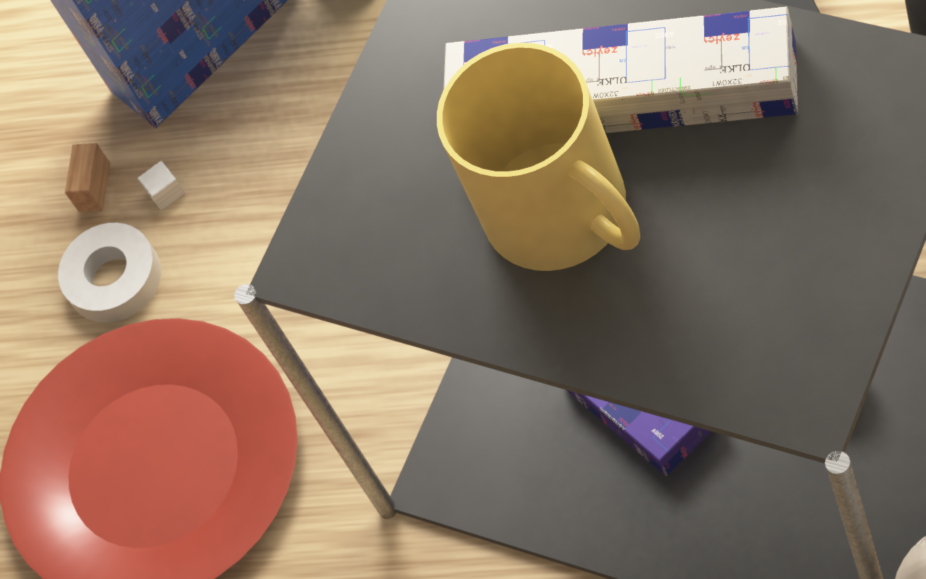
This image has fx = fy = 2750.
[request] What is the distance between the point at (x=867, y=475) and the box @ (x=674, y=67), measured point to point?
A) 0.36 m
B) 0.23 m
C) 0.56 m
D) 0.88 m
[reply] A
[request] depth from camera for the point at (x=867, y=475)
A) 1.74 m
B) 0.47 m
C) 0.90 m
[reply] A
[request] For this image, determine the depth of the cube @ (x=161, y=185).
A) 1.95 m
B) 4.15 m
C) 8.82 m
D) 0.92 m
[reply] A
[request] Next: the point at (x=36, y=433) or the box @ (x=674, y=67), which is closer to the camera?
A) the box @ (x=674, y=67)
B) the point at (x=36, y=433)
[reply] A
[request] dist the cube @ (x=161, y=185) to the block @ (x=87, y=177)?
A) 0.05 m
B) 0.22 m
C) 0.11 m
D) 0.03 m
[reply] A
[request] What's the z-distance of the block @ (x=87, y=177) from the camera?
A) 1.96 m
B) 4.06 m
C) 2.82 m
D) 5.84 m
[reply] A
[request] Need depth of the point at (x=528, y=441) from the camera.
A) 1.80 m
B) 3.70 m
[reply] A
